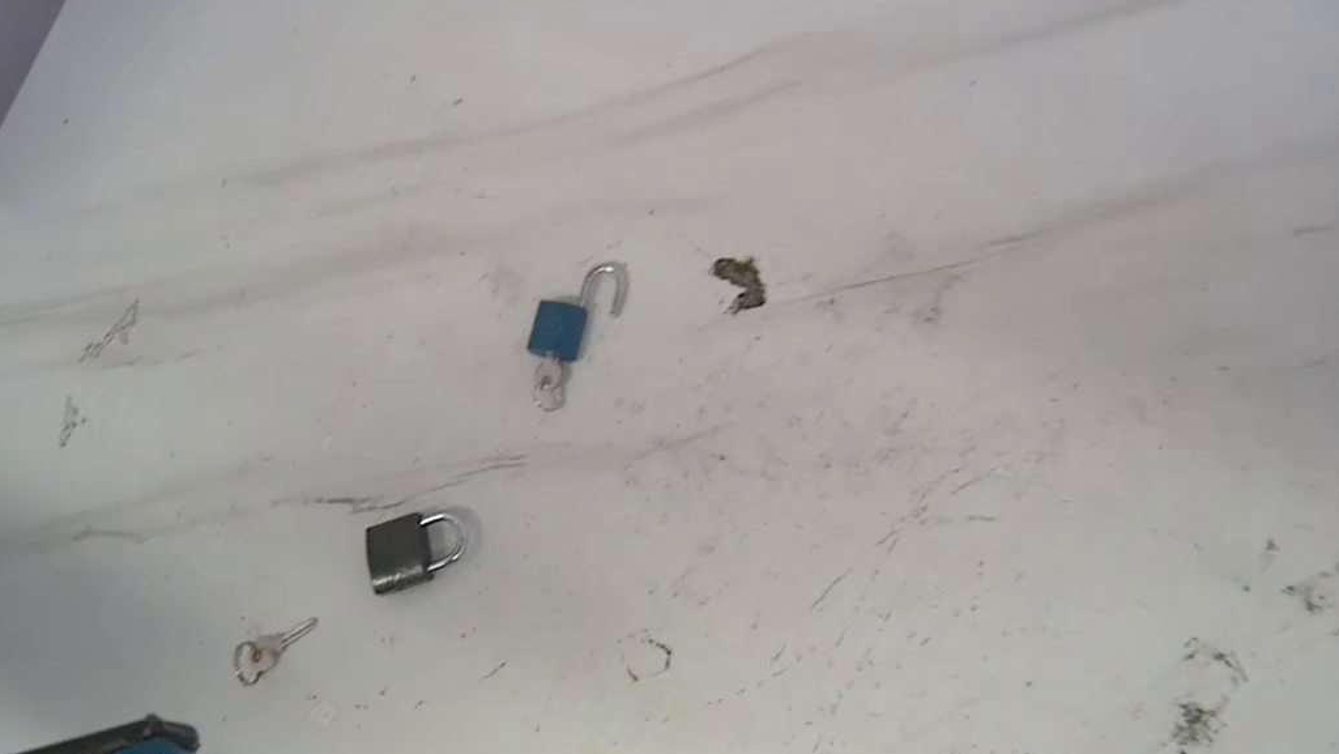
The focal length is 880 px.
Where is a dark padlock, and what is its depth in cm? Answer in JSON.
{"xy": [400, 541], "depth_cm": 42.2}
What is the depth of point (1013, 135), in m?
0.40
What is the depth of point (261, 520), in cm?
46.0
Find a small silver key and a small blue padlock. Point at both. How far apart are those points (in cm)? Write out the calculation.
Small silver key: at (261, 650), depth ≈ 44.2 cm
Small blue padlock: at (557, 335), depth ≈ 42.7 cm
Gap in the image plane ≈ 20.8 cm
Depth gap = 44.2 - 42.7 = 1.5 cm
Distance = sqrt(gap in the image plane^2 + depth gap^2) = sqrt(20.8^2 + 1.5^2) = 20.9 cm
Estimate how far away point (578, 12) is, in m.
0.48
